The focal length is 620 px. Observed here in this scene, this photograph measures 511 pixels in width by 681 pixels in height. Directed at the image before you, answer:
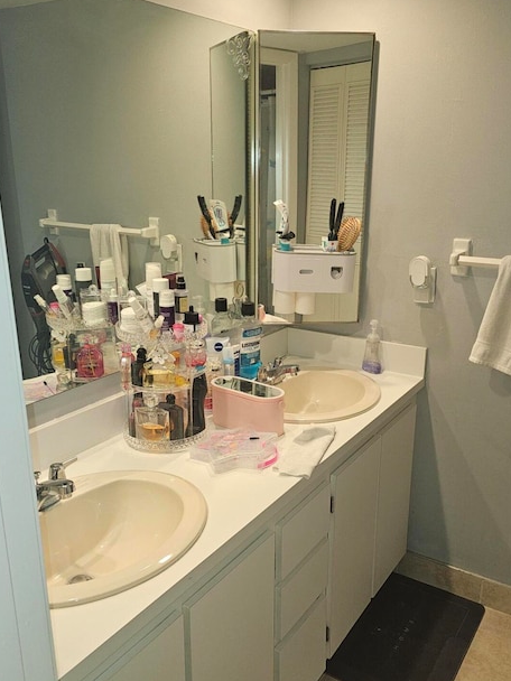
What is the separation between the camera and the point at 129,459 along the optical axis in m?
1.50

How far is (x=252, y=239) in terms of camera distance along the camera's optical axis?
2.07 metres

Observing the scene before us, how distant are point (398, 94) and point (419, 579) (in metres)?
1.72

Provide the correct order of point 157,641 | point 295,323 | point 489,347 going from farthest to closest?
1. point 295,323
2. point 489,347
3. point 157,641

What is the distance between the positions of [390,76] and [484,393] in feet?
3.52

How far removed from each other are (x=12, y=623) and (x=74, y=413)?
84 centimetres

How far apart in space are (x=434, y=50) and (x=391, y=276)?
71cm

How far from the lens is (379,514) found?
1956 mm

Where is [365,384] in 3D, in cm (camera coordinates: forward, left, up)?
(202, -37, -15)

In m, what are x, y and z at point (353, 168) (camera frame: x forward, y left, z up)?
(2.06, -0.33, 0.58)

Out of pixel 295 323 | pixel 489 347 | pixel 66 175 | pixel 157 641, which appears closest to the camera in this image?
pixel 157 641

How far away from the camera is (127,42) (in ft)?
5.09

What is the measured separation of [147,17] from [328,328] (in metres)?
1.18

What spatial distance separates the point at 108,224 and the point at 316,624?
3.89 feet

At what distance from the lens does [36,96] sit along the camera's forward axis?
1355 mm

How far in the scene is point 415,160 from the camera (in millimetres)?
1975

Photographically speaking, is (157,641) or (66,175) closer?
(157,641)

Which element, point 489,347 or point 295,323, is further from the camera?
point 295,323

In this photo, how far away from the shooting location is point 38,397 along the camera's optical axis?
4.70 ft

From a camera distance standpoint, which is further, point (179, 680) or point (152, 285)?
point (152, 285)

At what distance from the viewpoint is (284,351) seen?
2.36 m

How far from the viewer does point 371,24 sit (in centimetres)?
195

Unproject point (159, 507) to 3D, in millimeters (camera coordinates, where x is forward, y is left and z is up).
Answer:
(1344, 207, -363)
